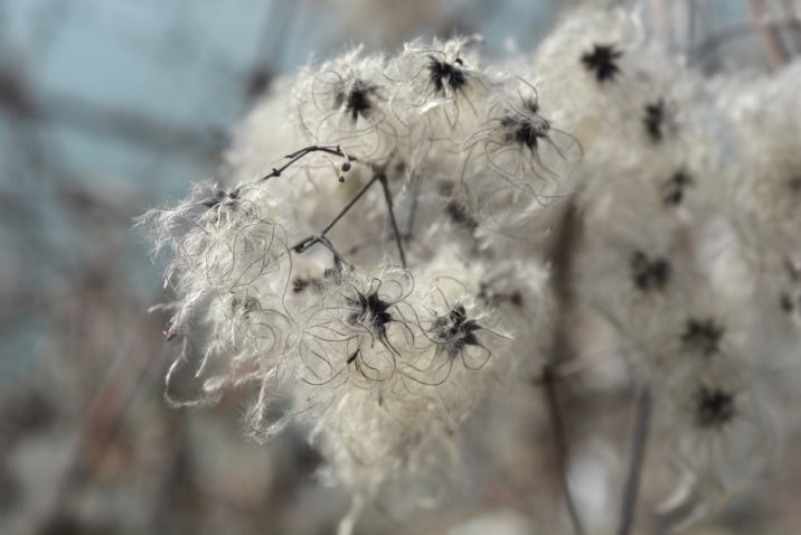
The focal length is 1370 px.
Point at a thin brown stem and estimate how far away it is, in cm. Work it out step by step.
Position in the image: (393, 217)
Opposite edges: (382, 172), (405, 266)
Apparent span = √((405 - 382)² + (266 - 172)²) = 97 px
Real span ≈ 2.2 cm
Depth = focal length · real span / apparent span = 1370 · 2.2 / 97 = 31.1 cm
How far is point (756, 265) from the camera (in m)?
0.392
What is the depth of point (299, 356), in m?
0.281
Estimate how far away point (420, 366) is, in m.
0.290
